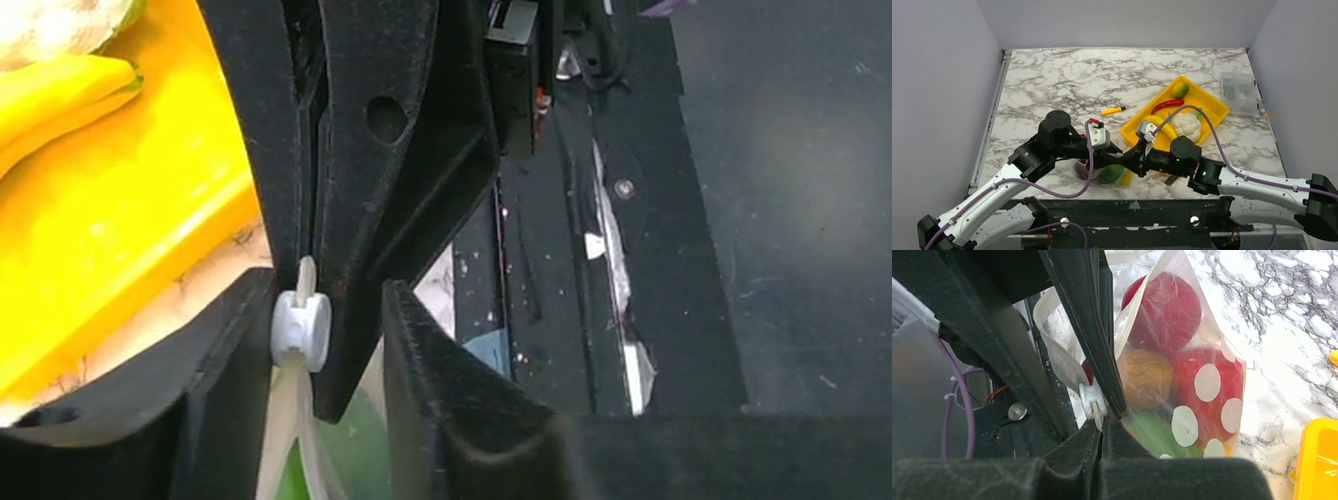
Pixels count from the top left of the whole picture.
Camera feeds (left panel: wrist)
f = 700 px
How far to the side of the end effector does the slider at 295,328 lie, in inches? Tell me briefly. Estimate: 0.2 in to the left.
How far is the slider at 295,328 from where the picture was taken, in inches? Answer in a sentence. It's roughly 5.7 in from the lens.
